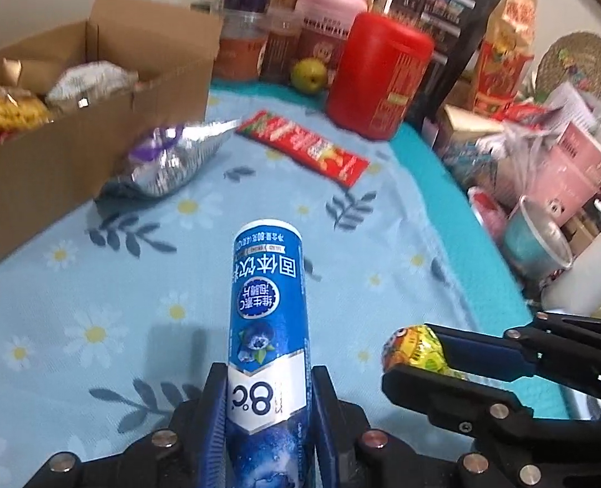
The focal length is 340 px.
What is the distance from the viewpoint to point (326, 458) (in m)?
0.07

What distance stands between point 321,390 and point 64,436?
129 mm

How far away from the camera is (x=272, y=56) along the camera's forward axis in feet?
1.40

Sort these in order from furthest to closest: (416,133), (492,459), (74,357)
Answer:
1. (416,133)
2. (74,357)
3. (492,459)

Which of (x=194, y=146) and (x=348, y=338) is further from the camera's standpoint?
(x=194, y=146)

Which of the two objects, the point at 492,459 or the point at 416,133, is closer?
the point at 492,459

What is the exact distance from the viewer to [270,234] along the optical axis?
126 mm

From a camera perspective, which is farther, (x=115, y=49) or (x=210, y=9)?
(x=210, y=9)

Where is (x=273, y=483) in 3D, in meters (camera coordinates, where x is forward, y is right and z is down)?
(0.076, -0.006, 0.065)

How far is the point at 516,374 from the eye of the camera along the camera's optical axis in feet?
0.38

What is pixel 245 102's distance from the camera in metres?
0.38

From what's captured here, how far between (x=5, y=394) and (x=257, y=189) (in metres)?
0.23

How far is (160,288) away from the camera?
0.19 metres

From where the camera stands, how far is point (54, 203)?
0.18 metres

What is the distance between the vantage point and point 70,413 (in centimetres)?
12.3

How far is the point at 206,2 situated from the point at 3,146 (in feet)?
1.33

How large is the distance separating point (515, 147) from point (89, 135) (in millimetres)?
421

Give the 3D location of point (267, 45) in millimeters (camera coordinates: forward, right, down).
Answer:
(411, -38, -275)

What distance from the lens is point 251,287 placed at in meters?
0.11

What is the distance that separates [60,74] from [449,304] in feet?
1.45

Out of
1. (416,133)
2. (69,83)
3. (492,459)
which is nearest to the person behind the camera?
(492,459)

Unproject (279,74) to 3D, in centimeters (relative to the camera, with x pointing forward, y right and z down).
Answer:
(45.1, -2.4, -24.7)

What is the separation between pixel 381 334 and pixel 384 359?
87 millimetres
